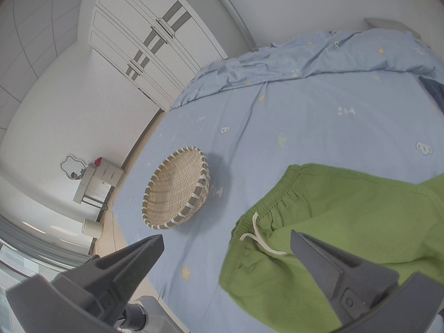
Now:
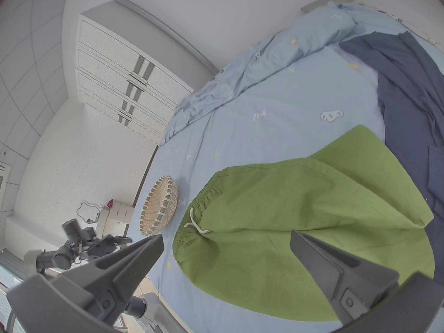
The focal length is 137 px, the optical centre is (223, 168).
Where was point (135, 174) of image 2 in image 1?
[131, 135]
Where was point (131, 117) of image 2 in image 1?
[141, 71]
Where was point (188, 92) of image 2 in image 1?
[220, 56]
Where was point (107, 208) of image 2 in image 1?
[94, 166]
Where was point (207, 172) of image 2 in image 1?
[265, 160]
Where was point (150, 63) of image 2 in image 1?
[186, 13]
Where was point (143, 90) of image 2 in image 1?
[166, 42]
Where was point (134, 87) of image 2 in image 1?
[157, 36]
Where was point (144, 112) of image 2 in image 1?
[158, 68]
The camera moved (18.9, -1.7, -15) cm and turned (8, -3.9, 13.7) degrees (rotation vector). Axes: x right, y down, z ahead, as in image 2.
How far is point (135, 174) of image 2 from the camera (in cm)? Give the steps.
Match in image 1: (131, 135)
Lens distortion: too large to triangulate
Depth ≈ 307.0 cm
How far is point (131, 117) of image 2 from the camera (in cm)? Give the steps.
Match in image 1: (141, 71)
Lens distortion: too large to triangulate
Depth ≈ 176.7 cm
